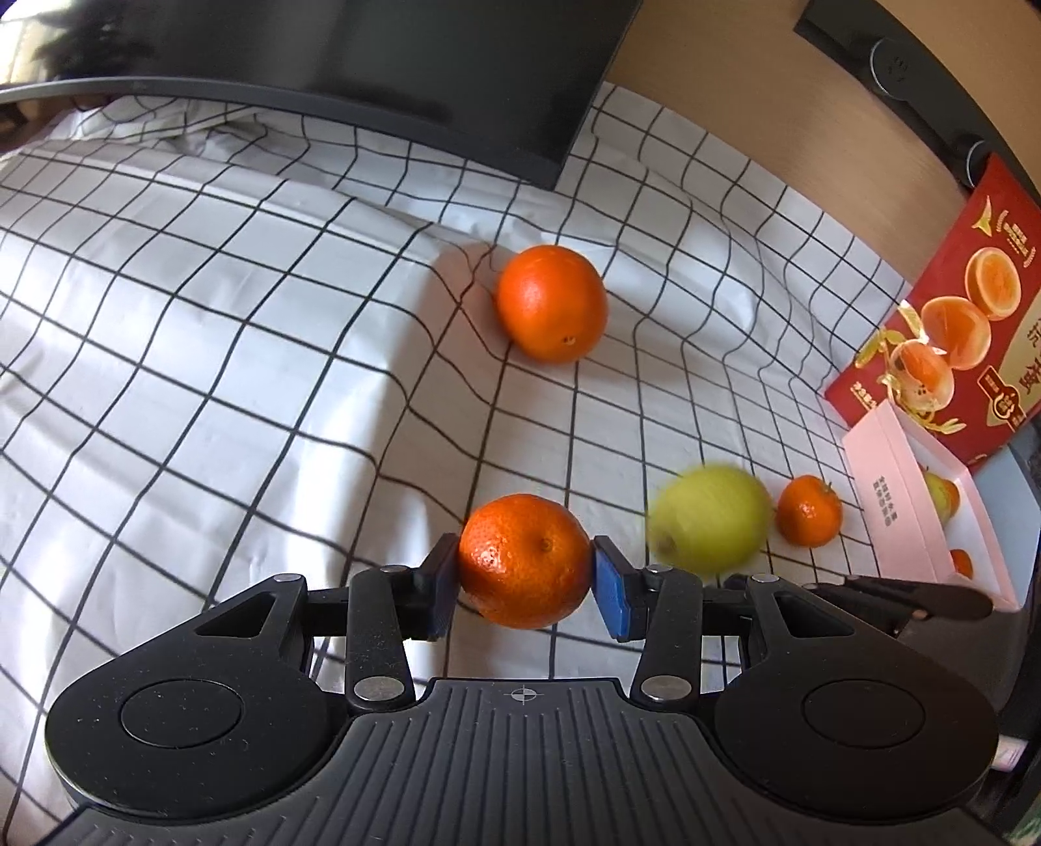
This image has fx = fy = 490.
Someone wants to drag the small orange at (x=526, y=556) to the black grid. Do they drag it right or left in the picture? left
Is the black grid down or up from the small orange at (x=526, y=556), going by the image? up
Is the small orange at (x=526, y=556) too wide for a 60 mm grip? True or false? false
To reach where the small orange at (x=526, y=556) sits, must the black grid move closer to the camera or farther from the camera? closer
